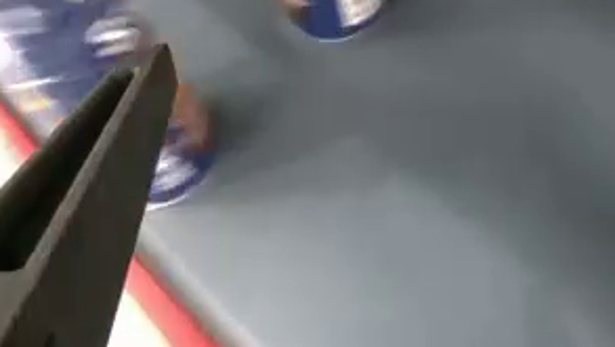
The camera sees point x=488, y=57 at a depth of 387 mm.
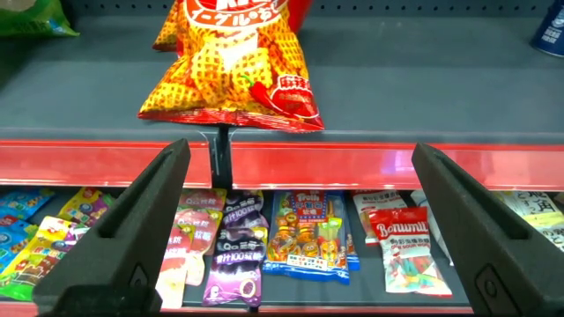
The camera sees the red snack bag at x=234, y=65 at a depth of 202 mm.
